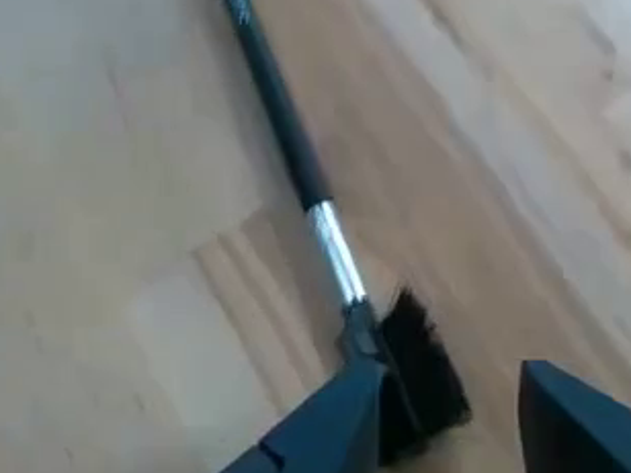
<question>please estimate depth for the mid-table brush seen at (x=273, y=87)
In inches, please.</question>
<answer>I'd estimate 5.7 in.</answer>
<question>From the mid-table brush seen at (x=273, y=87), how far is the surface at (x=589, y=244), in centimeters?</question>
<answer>About 7.3 cm apart.</answer>
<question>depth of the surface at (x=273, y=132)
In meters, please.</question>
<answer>The camera is 0.143 m from the surface at (x=273, y=132).</answer>
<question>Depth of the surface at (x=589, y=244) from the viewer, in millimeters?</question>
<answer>Somewhere near 124 mm.</answer>
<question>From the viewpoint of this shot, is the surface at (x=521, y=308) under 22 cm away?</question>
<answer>yes</answer>
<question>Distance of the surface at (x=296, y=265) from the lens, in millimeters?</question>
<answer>Depth: 133 mm.</answer>
